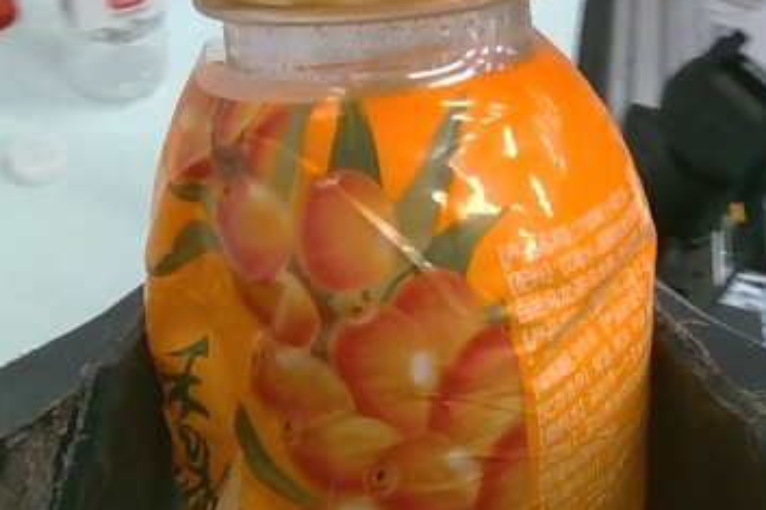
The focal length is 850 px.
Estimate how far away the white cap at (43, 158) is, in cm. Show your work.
True size ≈ 3.5 cm
Opposite edges: (5, 158), (66, 158)
Size in the image = 66 − 5 = 61 px
Depth = focal length × true size ÷ size in the image = 850 × 3.5 ÷ 61 = 48.8 cm
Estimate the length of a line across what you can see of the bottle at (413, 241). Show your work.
True size ≈ 6.3 cm
Opposite edges: (148, 241), (654, 241)
Size in the image = 654 − 148 = 506 px
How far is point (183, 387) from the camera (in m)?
0.098
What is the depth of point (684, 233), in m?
0.566
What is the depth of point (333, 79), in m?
0.094
